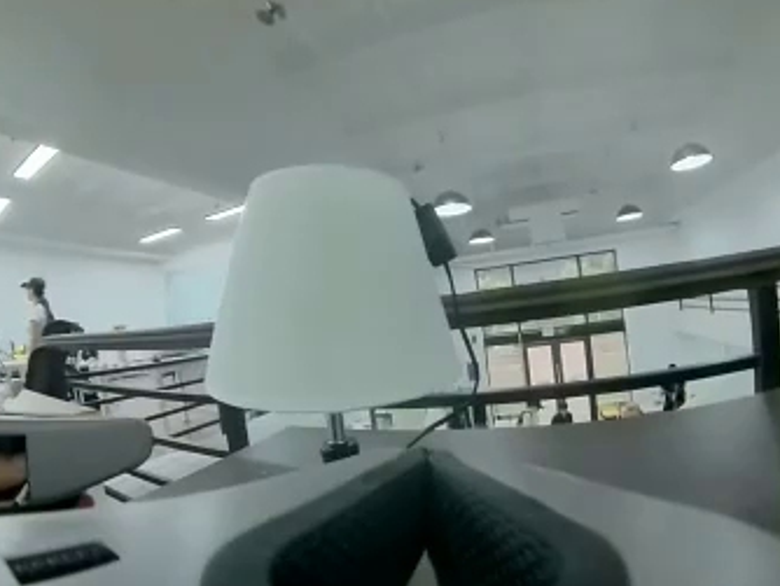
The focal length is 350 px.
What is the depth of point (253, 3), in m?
2.252
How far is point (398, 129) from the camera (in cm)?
435.0
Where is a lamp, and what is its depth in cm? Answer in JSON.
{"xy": [335, 285], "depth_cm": 21.9}
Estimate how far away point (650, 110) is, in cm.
412.4
